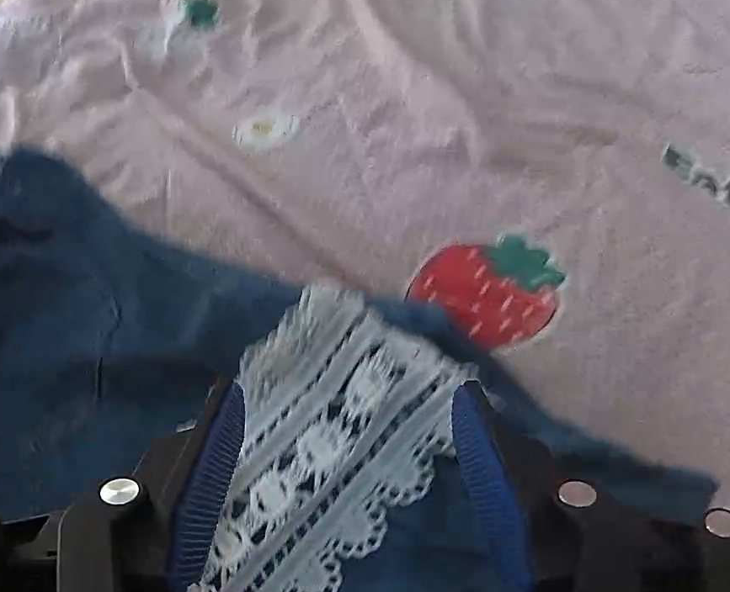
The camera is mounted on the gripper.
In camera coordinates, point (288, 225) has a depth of 0.23 m.
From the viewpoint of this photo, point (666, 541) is 0.07 m away.
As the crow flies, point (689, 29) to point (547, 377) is 0.33 m.
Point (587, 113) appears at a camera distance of 0.27 m.
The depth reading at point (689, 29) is 0.31 m.
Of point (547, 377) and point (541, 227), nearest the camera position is point (547, 377).
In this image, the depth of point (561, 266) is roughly 0.22 m.
